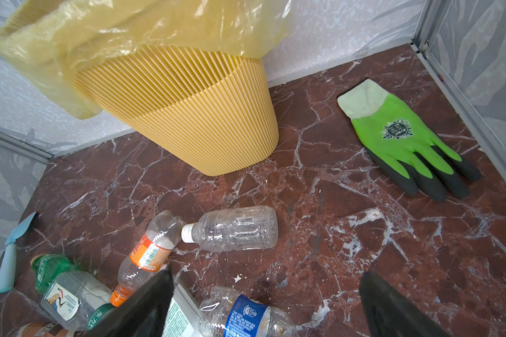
As a shutter curtain closes across the frame starting from the right, which is hidden last, the green glove seen at x=401, y=137 or the blue-labelled bottle seen at x=243, y=316?
A: the green glove B: the blue-labelled bottle
B
Would pushing the blue-labelled bottle seen at x=243, y=316 away from the green glove seen at x=401, y=137 send it rightward in this image?
A: no B: yes
A
